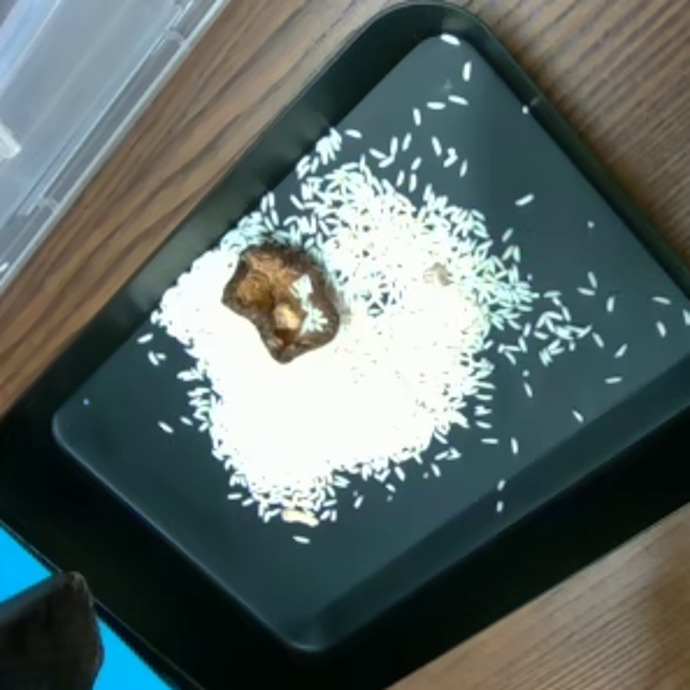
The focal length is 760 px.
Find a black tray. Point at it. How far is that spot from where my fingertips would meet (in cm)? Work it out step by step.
Where the fingertips would meet: pixel (451, 618), depth ≈ 9.5 cm
Black tray: pixel (282, 623), depth ≈ 36.0 cm
Ahead = object depth - fingertip depth = 36.0 - 9.5 = 26.5 cm
Right of the fingertips ≈ -8.2 cm
Down from the fingertips ≈ 10.1 cm
Total distance = sqrt(ahead^2 + right^2 + down^2) = sqrt(26.5^2 + (-8.2)^2 + 10.1^2) = 29.5 cm
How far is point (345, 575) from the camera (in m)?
0.343
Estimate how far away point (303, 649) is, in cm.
36.1
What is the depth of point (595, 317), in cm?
28.0
